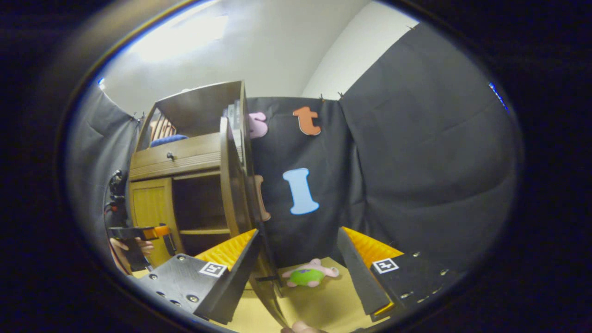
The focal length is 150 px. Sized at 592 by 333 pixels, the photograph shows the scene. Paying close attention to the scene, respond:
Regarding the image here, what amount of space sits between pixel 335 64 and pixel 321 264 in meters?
2.267

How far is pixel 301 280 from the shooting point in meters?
0.427

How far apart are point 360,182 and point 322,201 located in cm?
30.4

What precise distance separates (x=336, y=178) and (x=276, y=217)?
45.8 cm

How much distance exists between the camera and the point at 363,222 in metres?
0.865

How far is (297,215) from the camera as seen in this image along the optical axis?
0.813 meters

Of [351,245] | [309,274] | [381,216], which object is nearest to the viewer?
[351,245]

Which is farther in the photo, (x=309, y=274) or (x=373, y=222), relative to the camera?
(x=373, y=222)

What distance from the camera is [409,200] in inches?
23.78

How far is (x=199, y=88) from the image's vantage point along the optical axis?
0.577 metres

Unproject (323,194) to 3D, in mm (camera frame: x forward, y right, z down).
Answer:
(876, 162, 170)

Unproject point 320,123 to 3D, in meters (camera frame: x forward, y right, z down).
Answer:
(1.091, 0.182, -0.410)

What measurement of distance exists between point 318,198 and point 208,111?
940mm

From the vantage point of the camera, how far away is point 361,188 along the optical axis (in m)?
0.923

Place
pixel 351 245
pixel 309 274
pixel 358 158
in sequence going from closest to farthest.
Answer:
pixel 351 245 < pixel 309 274 < pixel 358 158

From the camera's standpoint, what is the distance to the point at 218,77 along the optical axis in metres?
1.719

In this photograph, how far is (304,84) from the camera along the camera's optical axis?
7.685ft

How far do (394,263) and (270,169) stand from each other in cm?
86.3

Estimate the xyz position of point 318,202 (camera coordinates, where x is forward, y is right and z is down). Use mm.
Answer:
(857, 131, 217)

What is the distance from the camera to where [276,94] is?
2.516 m

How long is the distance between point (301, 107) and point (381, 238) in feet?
4.156

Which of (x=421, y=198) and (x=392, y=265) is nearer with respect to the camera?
(x=392, y=265)

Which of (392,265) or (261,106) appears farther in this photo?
(261,106)
